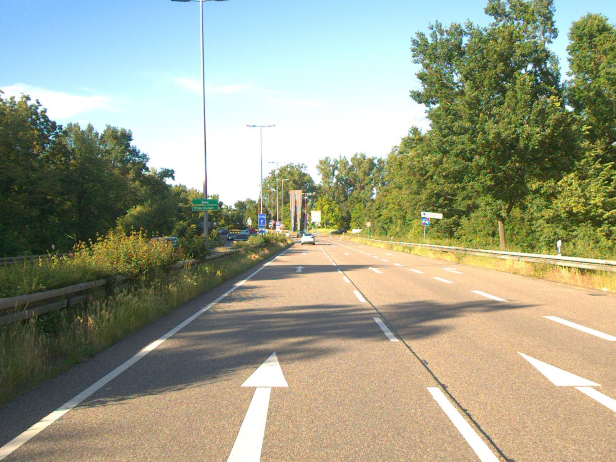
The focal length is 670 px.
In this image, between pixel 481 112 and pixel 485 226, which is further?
pixel 485 226

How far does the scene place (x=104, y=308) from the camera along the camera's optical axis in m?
9.86

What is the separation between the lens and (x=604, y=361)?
26.8 ft

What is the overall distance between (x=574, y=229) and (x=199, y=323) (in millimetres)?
24646

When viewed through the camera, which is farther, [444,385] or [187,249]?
[187,249]

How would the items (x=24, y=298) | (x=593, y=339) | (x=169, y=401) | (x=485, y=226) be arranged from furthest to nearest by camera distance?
(x=485, y=226) > (x=593, y=339) > (x=24, y=298) > (x=169, y=401)

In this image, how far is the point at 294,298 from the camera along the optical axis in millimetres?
15942

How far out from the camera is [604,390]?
261 inches

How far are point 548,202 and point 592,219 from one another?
229cm

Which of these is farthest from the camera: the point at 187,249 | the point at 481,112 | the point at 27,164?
the point at 27,164

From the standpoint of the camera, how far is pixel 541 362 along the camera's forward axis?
8115 mm

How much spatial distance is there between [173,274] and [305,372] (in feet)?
30.8

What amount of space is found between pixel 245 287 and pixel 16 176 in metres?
27.3

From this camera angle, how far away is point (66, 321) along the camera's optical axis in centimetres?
904

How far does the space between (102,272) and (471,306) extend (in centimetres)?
765

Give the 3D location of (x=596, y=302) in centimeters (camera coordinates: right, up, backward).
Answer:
(665, -156, -1536)

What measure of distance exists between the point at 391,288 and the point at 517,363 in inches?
431

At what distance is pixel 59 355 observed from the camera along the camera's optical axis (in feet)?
27.8

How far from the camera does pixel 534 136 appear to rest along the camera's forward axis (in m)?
29.8

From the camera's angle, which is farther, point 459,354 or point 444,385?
point 459,354

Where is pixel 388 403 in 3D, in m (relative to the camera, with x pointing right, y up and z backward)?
(0.75, -1.52, -6.21)

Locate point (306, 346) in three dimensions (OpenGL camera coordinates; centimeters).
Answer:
(-2, -151, -925)

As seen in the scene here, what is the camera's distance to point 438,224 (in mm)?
64806
